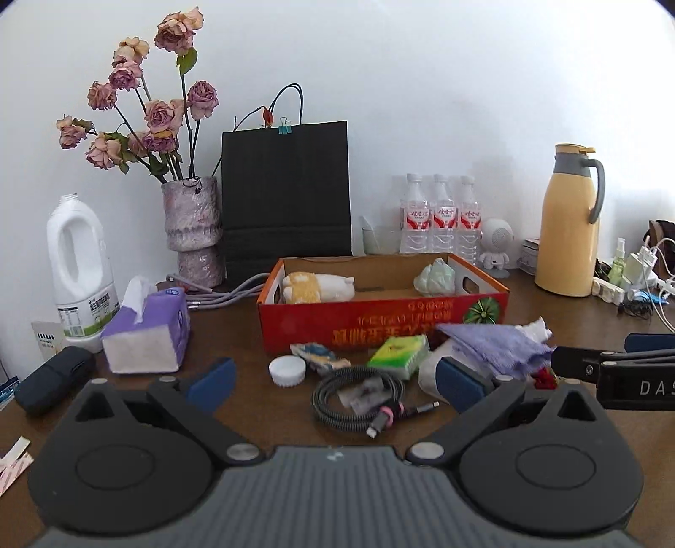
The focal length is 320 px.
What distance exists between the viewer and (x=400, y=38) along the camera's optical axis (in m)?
0.562

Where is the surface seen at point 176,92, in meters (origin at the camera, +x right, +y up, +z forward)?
(-0.390, 0.463, 0.593)

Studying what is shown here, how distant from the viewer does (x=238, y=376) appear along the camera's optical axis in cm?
34.3

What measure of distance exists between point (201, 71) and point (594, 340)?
37.70 inches

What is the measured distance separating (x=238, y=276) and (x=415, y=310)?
0.383 m

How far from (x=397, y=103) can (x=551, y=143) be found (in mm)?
432

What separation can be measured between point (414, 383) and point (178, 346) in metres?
0.286

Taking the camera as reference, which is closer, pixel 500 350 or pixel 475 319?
pixel 500 350

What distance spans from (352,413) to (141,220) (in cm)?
71.9

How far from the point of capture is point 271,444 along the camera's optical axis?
245mm

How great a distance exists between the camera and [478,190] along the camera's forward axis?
675 millimetres

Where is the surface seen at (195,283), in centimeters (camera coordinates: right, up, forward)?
(-30.3, -0.2, 62.9)

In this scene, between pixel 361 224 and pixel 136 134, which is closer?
pixel 136 134

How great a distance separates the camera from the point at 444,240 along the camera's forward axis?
2.162 ft

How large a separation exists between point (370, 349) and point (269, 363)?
0.421 ft

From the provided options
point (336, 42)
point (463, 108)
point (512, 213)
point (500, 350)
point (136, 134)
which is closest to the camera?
point (500, 350)

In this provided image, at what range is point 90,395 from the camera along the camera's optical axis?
68mm

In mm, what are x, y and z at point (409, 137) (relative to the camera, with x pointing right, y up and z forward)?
(162, 325, 641)

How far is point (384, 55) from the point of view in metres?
0.579

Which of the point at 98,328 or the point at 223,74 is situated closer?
the point at 98,328

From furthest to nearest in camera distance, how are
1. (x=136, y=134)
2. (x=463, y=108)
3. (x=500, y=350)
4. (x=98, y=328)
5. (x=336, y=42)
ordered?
(x=463, y=108), (x=336, y=42), (x=136, y=134), (x=98, y=328), (x=500, y=350)

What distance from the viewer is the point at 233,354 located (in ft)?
1.287

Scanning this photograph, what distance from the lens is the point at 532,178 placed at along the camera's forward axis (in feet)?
2.170
